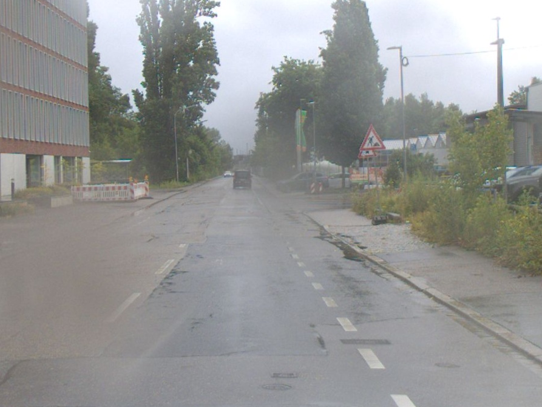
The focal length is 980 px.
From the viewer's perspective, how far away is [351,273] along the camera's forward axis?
42733 millimetres

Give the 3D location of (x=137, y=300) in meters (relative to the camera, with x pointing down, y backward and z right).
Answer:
(1.23, -13.16, -1.79)

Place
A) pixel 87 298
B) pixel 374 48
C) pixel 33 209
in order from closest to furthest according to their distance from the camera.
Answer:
1. pixel 87 298
2. pixel 33 209
3. pixel 374 48

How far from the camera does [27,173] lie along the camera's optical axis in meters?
68.3

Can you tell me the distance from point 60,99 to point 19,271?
60.2m

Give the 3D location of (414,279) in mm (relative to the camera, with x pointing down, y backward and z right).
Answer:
(1142, -15631, 2275)

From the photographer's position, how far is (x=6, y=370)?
27.6ft

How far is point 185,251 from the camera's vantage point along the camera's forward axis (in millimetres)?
21879

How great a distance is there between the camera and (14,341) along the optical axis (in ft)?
32.8

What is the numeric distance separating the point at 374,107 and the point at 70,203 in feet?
79.6

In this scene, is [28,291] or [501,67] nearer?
[28,291]

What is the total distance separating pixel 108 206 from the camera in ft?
210

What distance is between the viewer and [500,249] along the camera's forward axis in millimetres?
16187

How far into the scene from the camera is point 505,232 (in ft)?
56.6

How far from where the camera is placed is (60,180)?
255 ft

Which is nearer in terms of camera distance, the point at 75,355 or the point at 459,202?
the point at 75,355

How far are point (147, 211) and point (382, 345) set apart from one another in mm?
61949

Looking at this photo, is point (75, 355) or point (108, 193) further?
point (108, 193)

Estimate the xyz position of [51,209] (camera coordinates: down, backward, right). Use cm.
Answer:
(32, -5613, -1259)

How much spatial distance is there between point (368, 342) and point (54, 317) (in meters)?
4.24

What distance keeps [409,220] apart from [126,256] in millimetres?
11339

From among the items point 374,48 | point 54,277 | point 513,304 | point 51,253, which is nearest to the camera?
point 513,304

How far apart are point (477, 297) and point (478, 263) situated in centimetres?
412
